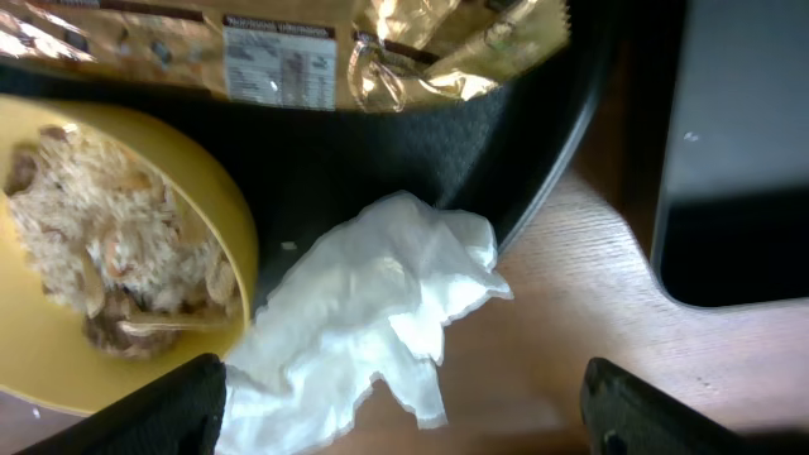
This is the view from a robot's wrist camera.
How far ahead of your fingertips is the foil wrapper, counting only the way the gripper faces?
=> 5.1 centimeters
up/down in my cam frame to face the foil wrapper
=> Up
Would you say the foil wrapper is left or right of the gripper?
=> Left
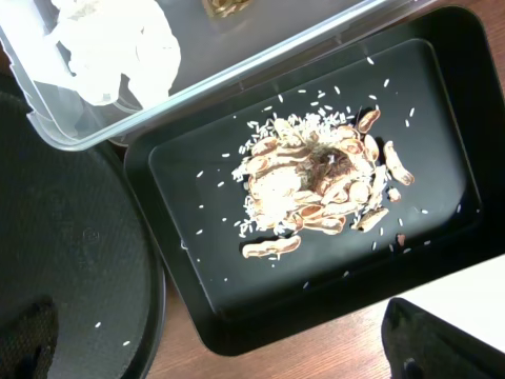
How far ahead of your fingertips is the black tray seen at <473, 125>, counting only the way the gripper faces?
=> 20.0 centimeters
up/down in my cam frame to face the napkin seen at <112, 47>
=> Up
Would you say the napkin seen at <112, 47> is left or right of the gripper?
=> Left
